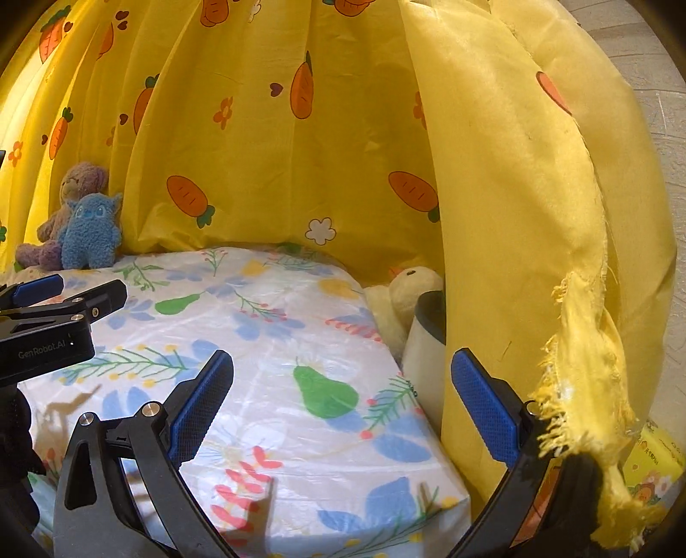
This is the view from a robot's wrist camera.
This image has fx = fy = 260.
Question: Give the depth of point (393, 137) relative to the camera. In centimetres, please. Reply in plain English.
Answer: Seen from the camera, point (393, 137) lies at a depth of 54.4 centimetres.

Question: Could you estimate how far point (358, 92) is from the camera? In centimetres, please. Reply in plain English.
Answer: As far as I can tell, point (358, 92) is 51.2 centimetres from the camera.

Question: Could you estimate how far point (160, 280) is from the camera? In centimetres, please. Reply in plain English.
Answer: From where the picture was taken, point (160, 280) is about 44.3 centimetres away.

Question: Distance of point (393, 137) relative to point (307, 303)? In centimetres, please. Reply in plain English.
Answer: Between point (307, 303) and point (393, 137), the distance is 42.5 centimetres.

Question: distance between point (396, 134) and point (358, 92)? In centimetres, please. Reply in plain English.
Answer: Going straight from point (396, 134) to point (358, 92) covers 14.3 centimetres.

